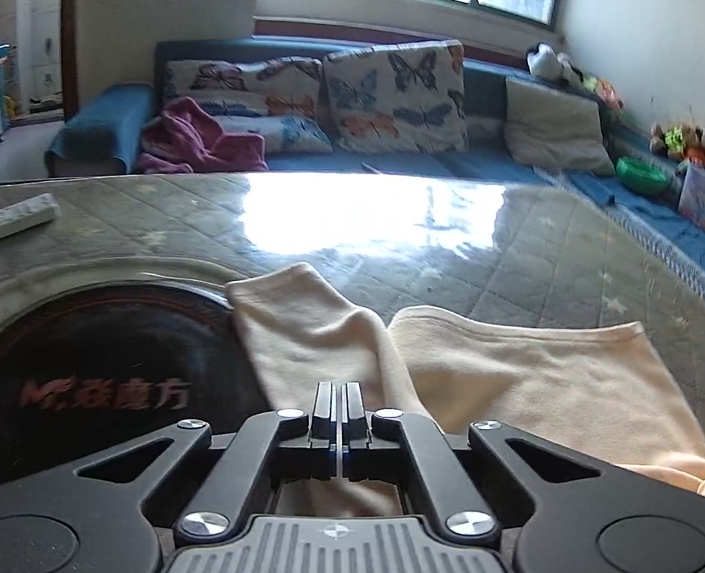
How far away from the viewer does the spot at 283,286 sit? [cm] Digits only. 33.6
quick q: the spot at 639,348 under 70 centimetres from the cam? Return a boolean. True
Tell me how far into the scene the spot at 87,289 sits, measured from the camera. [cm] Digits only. 31.3
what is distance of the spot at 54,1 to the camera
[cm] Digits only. 281.8
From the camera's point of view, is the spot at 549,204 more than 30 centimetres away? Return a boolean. True
